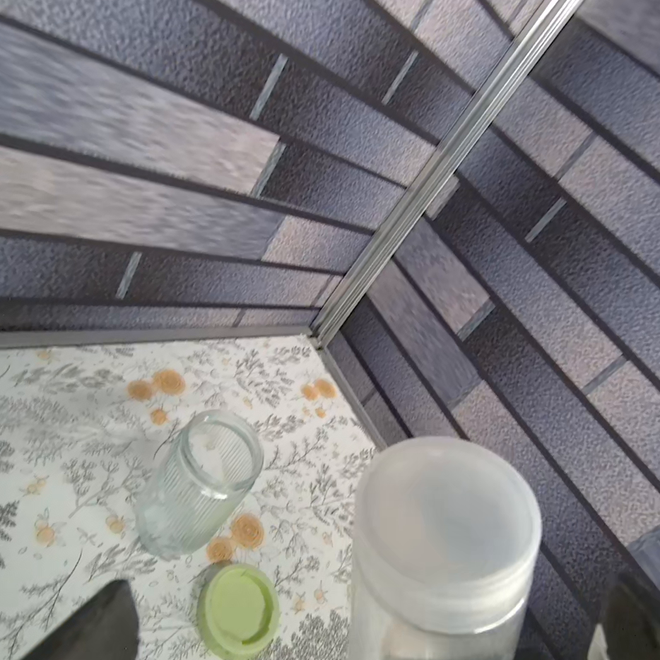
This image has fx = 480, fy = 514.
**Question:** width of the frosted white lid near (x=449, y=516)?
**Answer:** approx. 2.0 in

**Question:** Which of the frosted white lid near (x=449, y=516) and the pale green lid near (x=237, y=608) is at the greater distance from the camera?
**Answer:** the pale green lid

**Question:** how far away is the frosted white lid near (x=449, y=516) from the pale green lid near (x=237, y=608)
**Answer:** approx. 16.4 in

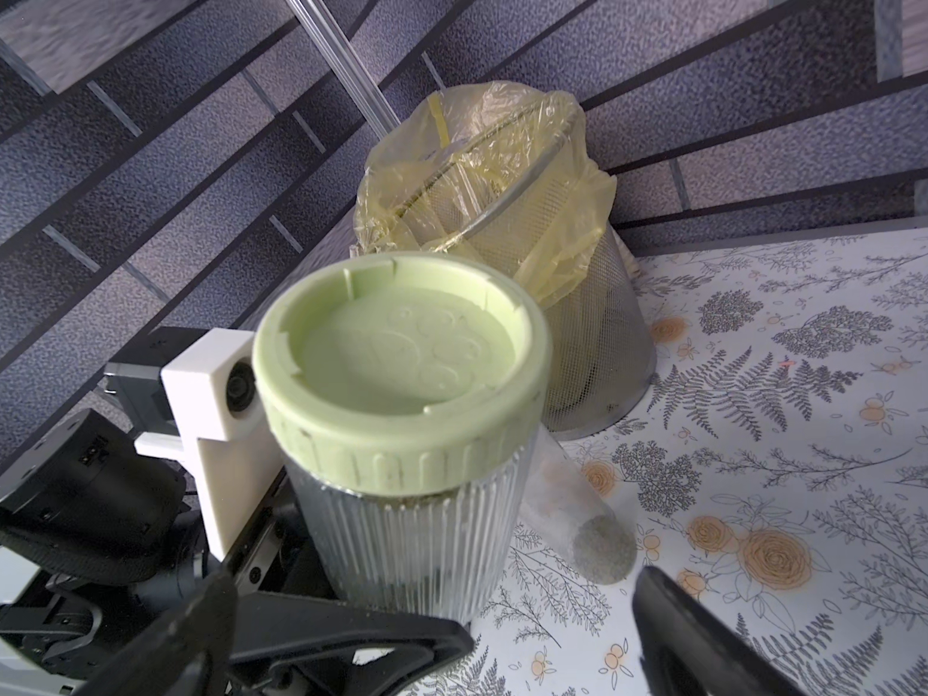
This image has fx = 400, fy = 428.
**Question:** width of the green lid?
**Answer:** approx. 2.8 in

